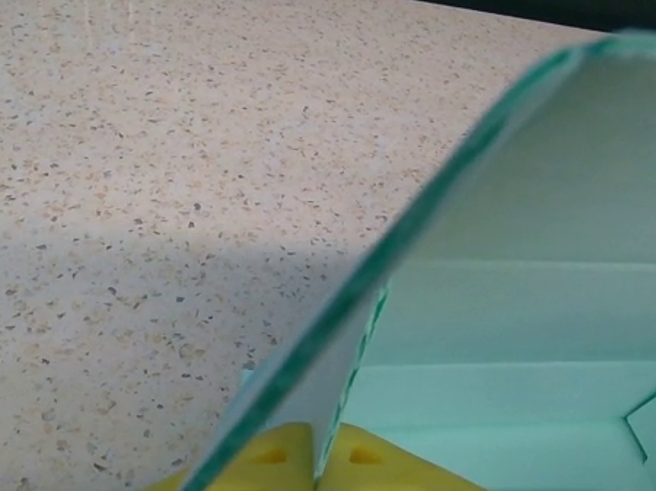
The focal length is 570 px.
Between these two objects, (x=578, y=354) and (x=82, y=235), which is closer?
(x=578, y=354)

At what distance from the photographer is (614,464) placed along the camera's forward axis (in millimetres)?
200

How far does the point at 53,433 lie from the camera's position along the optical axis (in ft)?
0.565

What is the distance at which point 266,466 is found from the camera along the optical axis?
0.248 feet

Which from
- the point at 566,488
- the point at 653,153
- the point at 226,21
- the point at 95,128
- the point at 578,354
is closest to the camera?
the point at 653,153

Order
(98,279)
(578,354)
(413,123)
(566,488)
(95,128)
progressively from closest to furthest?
(578,354)
(566,488)
(98,279)
(95,128)
(413,123)

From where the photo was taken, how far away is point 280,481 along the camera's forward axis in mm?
71

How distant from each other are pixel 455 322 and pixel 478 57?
13.10 inches

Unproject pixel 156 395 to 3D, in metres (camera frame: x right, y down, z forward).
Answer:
(-0.058, 0.051, 0.188)

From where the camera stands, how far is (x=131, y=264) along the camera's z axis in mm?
224

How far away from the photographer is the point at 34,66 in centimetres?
30.1

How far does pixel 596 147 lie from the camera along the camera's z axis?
7.3 cm

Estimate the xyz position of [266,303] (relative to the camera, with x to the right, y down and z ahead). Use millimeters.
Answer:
(-25, 23, 224)

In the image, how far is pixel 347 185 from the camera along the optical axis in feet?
0.930

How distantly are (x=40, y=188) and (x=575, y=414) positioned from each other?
0.231m

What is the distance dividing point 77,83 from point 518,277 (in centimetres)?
27.1

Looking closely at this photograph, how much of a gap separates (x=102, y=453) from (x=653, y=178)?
164mm

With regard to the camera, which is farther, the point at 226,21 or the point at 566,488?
the point at 226,21

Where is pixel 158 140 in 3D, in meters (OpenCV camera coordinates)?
(-0.084, -0.052, 0.279)

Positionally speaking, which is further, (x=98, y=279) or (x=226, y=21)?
(x=226, y=21)

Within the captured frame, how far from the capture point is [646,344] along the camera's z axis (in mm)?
158

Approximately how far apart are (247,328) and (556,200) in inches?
5.92

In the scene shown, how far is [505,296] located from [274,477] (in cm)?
6.4
